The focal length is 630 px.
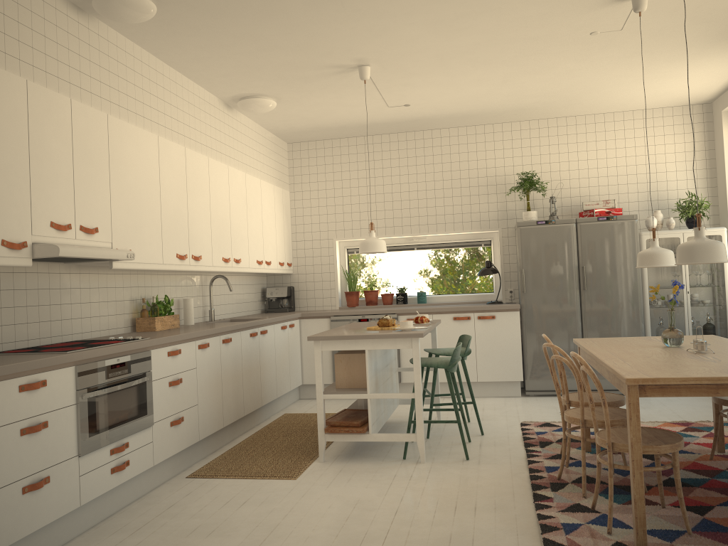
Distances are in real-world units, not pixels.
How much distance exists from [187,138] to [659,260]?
349cm

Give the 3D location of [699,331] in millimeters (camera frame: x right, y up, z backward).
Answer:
(3215, -607, -6047)

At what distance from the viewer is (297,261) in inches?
289

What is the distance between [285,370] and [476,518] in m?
3.34

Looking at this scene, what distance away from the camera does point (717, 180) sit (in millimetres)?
6439

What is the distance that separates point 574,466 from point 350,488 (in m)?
1.38

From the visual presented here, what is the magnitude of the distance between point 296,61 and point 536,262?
3107 millimetres

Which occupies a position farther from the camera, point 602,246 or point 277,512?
point 602,246

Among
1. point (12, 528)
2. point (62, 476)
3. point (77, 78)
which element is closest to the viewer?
point (12, 528)

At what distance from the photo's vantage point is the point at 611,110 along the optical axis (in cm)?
659

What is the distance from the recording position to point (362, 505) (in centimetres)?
343

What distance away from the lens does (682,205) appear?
6240mm

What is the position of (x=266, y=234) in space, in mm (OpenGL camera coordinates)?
(-1012, 353, -6526)

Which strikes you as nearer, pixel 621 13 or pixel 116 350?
pixel 116 350

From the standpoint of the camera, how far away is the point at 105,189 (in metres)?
3.83

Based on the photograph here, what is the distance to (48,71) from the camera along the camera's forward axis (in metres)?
3.40

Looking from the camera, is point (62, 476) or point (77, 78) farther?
point (77, 78)

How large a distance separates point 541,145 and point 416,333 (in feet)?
11.6

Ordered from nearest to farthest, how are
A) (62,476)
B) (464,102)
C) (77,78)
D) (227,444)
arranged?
(62,476)
(77,78)
(227,444)
(464,102)

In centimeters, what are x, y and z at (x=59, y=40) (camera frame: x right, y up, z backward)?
(-169, 126, -349)

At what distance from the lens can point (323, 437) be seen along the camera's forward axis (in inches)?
169

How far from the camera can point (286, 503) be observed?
3.52 meters

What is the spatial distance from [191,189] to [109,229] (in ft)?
3.85
